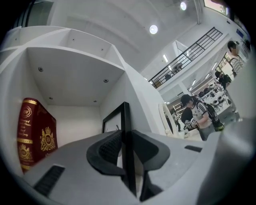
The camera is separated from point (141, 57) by 11 ft.
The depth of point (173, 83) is 9 ft.
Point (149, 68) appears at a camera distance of 13 ft.
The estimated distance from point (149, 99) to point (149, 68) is 14 ft.
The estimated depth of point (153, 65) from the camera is 13 ft.
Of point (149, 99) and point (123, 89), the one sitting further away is point (149, 99).
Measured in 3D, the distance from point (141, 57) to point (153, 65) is 4 ft.
